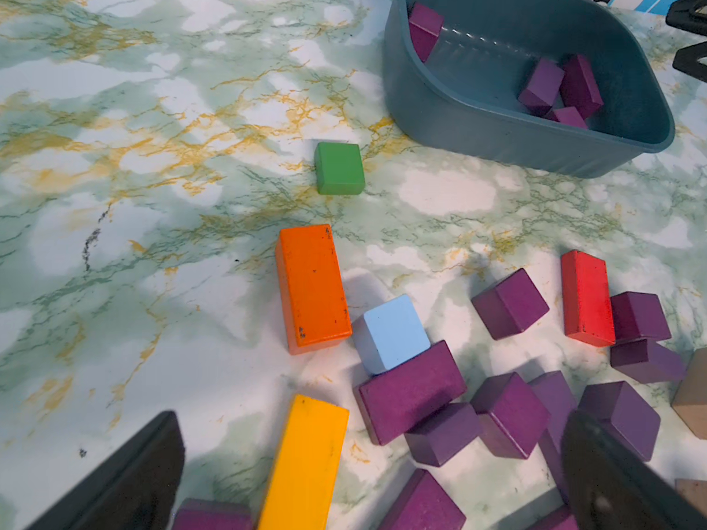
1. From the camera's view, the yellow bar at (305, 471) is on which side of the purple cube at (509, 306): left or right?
left
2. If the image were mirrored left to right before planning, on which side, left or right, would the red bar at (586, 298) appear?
left
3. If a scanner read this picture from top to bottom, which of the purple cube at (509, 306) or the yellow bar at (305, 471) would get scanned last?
the yellow bar
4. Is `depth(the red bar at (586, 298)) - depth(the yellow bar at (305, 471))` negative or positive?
positive
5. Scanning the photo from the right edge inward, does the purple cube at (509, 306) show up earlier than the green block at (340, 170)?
yes
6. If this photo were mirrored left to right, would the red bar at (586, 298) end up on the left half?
yes
